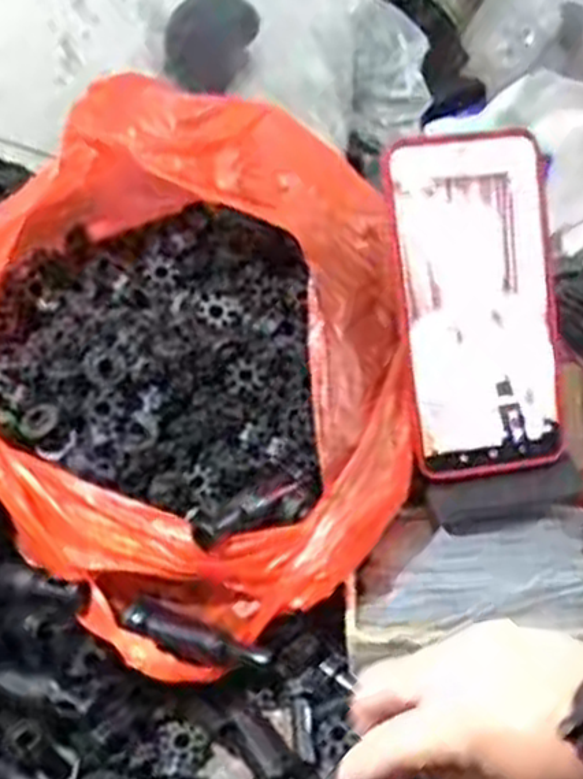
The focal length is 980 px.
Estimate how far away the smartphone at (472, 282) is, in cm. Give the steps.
Edge pixels: (461, 135), (503, 473)
Physical span across the view ≈ 16.7 cm
Apparent span = √((503 − 461)² + (473 − 135)²) = 341 px
Distance = focal length × physical span / apparent span = 980 × 16.7 / 341 = 48.0 cm
